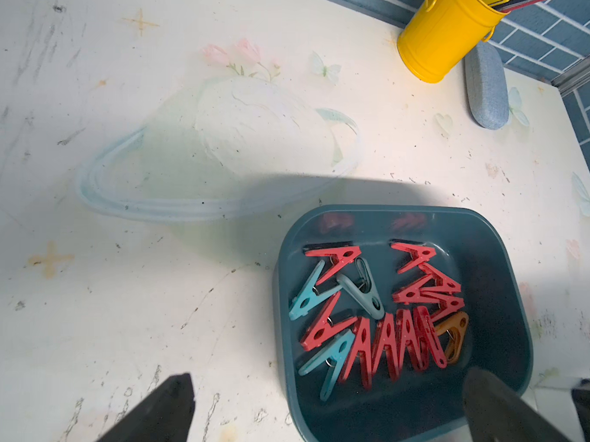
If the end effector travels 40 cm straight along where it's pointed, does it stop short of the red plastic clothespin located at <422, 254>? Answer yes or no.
No.

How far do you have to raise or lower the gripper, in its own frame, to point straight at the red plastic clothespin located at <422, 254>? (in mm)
Down: 100 mm.

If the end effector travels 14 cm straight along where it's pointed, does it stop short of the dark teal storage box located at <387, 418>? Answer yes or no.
No.

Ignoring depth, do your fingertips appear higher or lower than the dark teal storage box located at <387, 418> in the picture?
Higher.

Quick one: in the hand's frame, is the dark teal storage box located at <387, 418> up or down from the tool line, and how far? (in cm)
Down: 16 cm.

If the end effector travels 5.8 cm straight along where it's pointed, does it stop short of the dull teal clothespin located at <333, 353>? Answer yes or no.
Yes.

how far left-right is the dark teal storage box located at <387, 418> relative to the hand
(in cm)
Right: 5 cm.

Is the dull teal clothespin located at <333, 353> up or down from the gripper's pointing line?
Down.

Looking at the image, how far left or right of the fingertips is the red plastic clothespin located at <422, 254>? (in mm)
Right: 104 mm.

